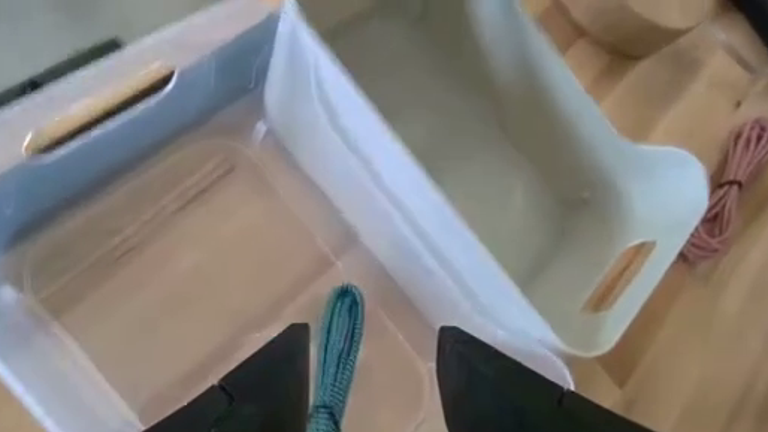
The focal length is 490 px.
> How long is a straight line from the fingertips to the white bin located at (431,103)?
(1) 1140 mm
(2) 655 mm
(3) 216 mm
(4) 376 mm
3
